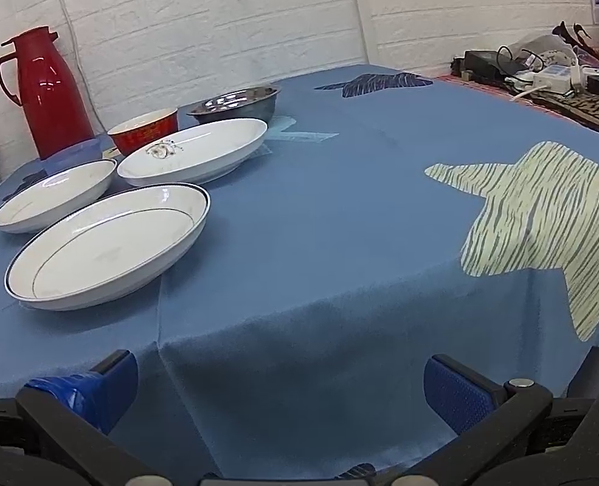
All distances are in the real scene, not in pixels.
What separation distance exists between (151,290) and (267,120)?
40.4 centimetres

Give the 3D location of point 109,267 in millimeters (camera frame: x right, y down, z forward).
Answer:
(-149, 19, 334)

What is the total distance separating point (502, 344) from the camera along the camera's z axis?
285 millimetres

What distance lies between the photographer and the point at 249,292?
10.91 inches

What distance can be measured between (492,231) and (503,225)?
0.012 meters

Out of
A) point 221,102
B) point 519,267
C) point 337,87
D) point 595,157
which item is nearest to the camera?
point 519,267

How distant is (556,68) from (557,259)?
87.7 centimetres

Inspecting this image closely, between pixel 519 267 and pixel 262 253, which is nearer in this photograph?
pixel 519 267

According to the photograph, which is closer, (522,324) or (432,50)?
(522,324)

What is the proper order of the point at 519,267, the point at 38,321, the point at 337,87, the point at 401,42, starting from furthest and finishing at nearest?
1. the point at 401,42
2. the point at 337,87
3. the point at 38,321
4. the point at 519,267

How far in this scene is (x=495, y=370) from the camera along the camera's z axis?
0.959ft

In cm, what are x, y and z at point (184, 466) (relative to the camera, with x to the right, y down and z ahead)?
(-7.5, 14.8, 26.7)

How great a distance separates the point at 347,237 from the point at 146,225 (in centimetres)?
17.9

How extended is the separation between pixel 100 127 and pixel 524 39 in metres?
1.138

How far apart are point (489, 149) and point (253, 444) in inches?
13.05

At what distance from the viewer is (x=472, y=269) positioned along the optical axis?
0.867 feet

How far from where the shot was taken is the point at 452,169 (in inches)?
14.95

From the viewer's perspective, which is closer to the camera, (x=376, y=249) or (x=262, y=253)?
(x=376, y=249)

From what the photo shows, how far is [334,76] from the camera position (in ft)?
3.054

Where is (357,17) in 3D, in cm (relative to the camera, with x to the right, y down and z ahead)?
(14.7, -55.5, 101.5)

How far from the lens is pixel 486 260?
10.44 inches

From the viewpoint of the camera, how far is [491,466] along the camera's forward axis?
0.063 m

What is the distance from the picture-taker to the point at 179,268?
0.319 m
